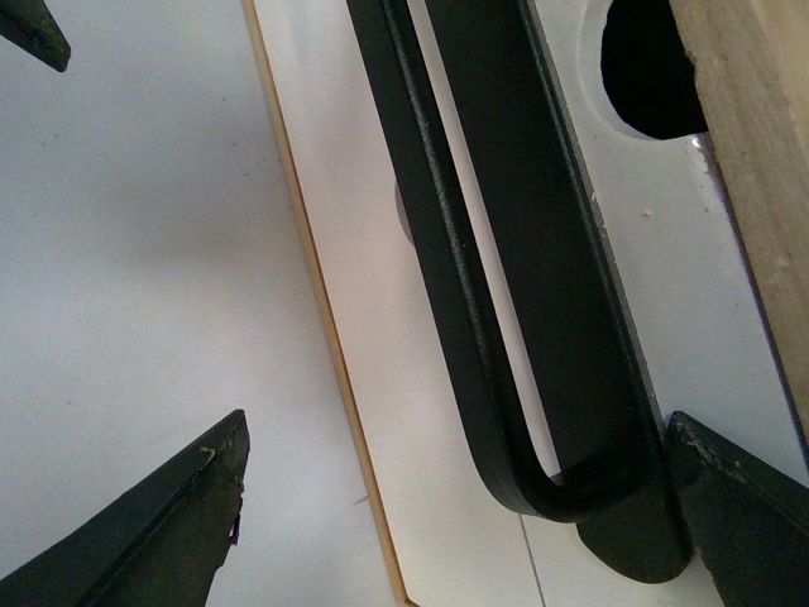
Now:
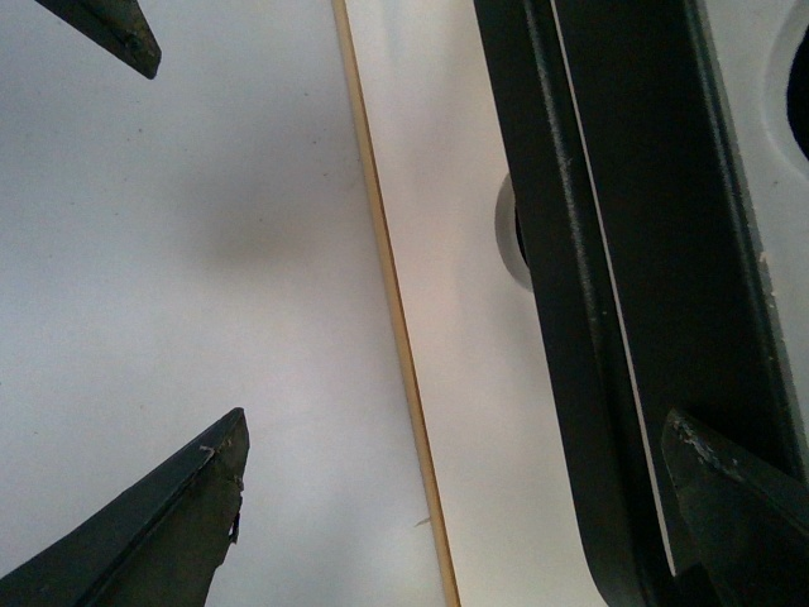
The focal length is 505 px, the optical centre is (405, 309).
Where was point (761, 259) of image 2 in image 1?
[593, 199]
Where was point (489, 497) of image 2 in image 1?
[416, 461]
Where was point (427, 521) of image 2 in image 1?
[365, 499]
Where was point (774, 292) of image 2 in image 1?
[605, 225]
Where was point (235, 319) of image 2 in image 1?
[163, 315]
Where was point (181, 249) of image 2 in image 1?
[104, 249]
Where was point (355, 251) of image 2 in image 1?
[281, 246]
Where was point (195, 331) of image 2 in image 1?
[122, 328]
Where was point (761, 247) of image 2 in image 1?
[592, 188]
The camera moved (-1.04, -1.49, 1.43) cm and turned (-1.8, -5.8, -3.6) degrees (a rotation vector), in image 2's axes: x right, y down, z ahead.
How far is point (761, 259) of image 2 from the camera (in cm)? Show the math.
Same point in image 1: (593, 199)
Lens distortion: small
Without the rotation = (593, 199) rotated by (1.8, 5.8, 3.6) degrees = (663, 191)
Disparity in x = 663 - 761 = -98 px
Pixels from centre = 663 - 405 = 258 px
Depth = (focal length * move right - pixels from centre * move ahead) / disparity = (505 * (-1.04) - 258 * 1.43) / (-98) = (-525.2 - 368.94) / (-98) = -894.14 / (-98) = 9.1 cm
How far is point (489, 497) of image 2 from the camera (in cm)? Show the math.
Same point in image 1: (416, 461)
Lens distortion: small
Without the rotation = (416, 461) rotated by (1.8, 5.8, 3.6) degrees = (458, 447)
Disparity in y = 447 - 497 = -50 px
Pixels from centre = 447 - 309 = 138 px
Depth = (focal length * move down - pixels from centre * move ahead) / disparity = (505 * (-1.49) - 138 * 1.43) / (-50) = (-752.45 - 197.34) / (-50) = -949.79 / (-50) = 19.0 cm
